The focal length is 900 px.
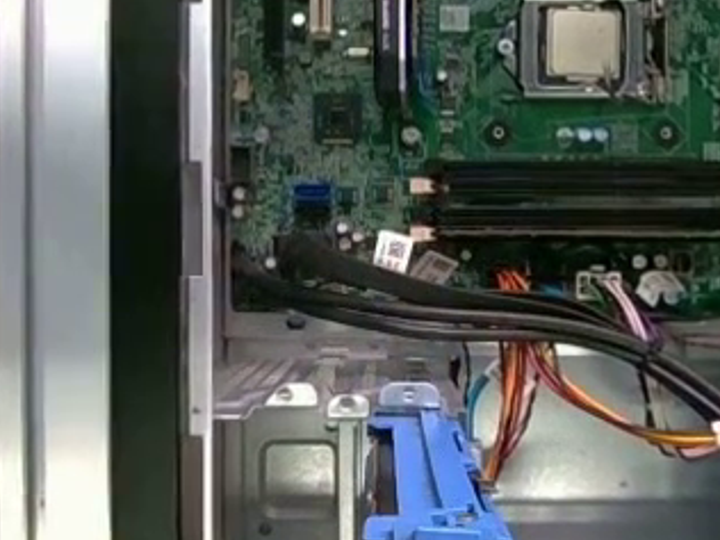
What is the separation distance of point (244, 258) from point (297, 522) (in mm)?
125

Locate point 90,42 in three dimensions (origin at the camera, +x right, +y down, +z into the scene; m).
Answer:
(-0.125, -0.106, 0.419)

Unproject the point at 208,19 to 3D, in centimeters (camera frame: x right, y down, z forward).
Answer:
(-4.2, -7.0, 25.2)

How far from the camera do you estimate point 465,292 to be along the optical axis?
0.329 m

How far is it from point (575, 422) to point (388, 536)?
0.286 meters

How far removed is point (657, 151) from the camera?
15.52 inches

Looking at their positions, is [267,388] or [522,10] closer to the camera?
[267,388]

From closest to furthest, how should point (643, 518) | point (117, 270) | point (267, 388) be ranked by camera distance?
point (117, 270) < point (267, 388) < point (643, 518)

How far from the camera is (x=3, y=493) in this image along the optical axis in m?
0.424

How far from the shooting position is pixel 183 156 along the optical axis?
0.248 meters

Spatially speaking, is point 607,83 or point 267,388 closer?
point 267,388

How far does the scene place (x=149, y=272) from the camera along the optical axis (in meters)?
0.246

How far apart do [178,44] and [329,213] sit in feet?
0.521

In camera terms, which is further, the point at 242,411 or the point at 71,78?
the point at 71,78

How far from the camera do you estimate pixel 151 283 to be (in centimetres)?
24.6

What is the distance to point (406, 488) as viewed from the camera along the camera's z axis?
172 mm

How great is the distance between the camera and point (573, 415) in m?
0.413

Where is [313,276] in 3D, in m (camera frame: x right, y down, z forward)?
(-0.018, 0.003, 0.353)

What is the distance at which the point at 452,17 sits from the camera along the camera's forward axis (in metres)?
0.396

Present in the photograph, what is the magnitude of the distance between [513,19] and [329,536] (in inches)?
9.74

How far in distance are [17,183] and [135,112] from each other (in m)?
0.201

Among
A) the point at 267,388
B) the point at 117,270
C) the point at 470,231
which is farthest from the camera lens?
the point at 470,231

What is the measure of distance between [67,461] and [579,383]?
0.240m
